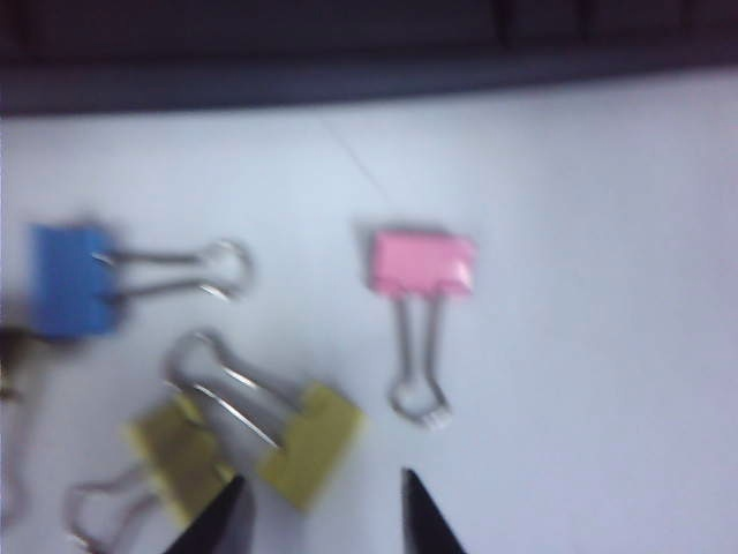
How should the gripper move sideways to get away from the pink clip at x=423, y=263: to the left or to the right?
left
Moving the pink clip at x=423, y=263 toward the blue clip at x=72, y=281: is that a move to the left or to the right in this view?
left
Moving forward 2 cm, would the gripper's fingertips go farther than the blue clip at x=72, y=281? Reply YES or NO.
NO
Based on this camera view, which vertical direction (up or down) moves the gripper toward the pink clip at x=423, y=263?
up
